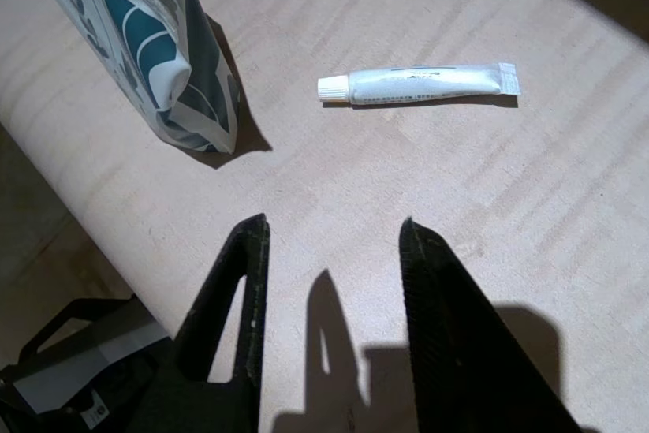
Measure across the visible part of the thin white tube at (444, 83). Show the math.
True span ≈ 7.6 cm
Endpoints: (317, 91), (518, 79)
Span in pixels = √((518 - 317)² + (91 - 79)²) = 201 px
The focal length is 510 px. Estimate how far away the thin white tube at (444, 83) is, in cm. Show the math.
Depth = focal length × true span / span in pixels = 510 × 7.6 / 201 = 19.3 cm
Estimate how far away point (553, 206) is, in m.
0.183
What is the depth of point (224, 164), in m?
0.217
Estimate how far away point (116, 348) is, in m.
0.786
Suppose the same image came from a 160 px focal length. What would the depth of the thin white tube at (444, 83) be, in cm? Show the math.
Depth = focal length × true span / span in pixels = 160 × 7.6 / 201 = 6.0 cm
